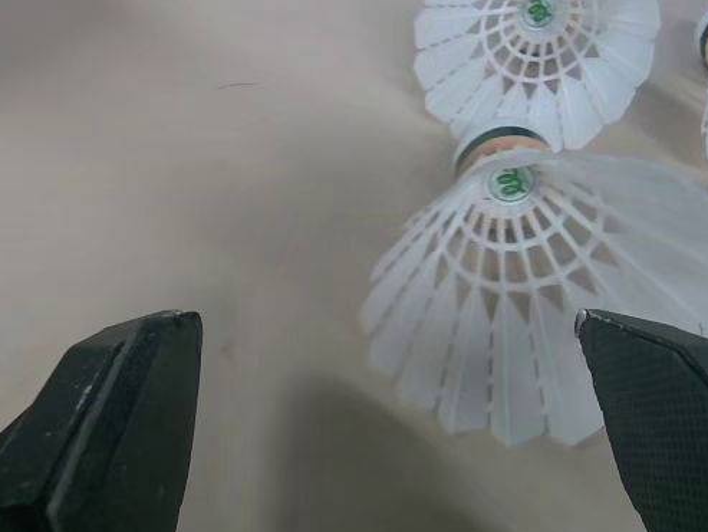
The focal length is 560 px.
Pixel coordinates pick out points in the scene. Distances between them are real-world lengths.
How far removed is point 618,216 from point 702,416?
0.075m

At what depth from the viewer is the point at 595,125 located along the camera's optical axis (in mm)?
180

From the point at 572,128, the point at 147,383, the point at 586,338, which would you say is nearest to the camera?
the point at 147,383

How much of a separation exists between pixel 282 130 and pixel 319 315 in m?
0.070

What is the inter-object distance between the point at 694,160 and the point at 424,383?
0.118 metres

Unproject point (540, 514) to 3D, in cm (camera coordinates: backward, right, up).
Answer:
(-10.1, 3.4, -4.5)

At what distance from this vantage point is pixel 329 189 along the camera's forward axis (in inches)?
6.08

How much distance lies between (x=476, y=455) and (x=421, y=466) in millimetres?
11

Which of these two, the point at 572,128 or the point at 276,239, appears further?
the point at 572,128

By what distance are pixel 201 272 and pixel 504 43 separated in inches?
5.07

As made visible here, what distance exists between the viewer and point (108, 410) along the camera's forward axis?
0.207 ft

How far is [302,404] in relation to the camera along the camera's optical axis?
11.3cm

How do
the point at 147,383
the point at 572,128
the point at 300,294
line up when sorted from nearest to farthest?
1. the point at 147,383
2. the point at 300,294
3. the point at 572,128

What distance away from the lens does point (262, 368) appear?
0.384 ft

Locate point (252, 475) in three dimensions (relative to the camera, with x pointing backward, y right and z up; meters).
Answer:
(-0.102, -0.019, -0.039)

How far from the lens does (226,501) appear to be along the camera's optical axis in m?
0.098

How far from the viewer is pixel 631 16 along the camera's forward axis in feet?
0.592

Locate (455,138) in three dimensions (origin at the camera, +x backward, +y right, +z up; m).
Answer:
(-0.173, 0.031, 0.039)

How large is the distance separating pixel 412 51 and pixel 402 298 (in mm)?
112

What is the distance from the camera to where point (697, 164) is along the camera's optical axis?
0.171m

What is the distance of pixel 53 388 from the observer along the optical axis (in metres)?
0.065

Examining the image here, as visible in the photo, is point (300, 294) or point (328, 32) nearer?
point (300, 294)

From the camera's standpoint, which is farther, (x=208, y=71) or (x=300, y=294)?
(x=208, y=71)
